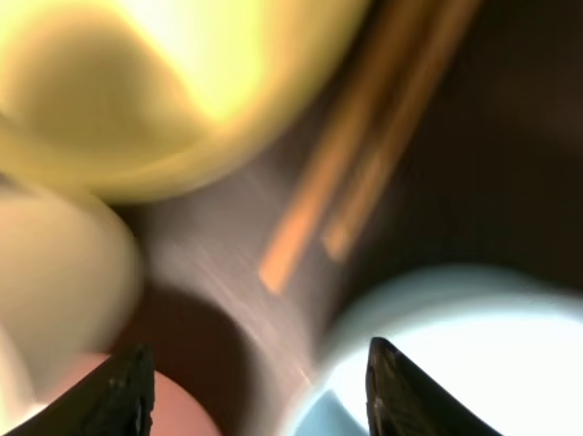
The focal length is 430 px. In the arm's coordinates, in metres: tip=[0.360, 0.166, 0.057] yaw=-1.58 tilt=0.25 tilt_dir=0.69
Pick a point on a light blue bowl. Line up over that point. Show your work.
Light blue bowl: at (555, 361)
Where the gripper would land: (284, 272)
Error right in the picture ≈ 0.094 m
Error up in the picture ≈ -0.026 m
Picture right, in the arm's axes = (cos(yaw), sin(yaw)) = (cos(-1.58), sin(-1.58)) = (-0.009, -1.000)
Picture up, in the arm's axes = (-sin(yaw), cos(yaw)) = (1.000, -0.009)
Move = error right × picture right + error up × picture up = 0.094 × (-0.009, -1.000) + (-0.026) × (1.000, -0.009) = (-0.027, -0.094) m
New position = tip + move = (0.360, 0.166) + (-0.027, -0.094) = (0.333, 0.072) m
Length of the move = √((-0.027)² + (-0.094)²) = 0.098 m
Lined up already (within 0.02 m)? 0.098 ≥ 0.02, so no
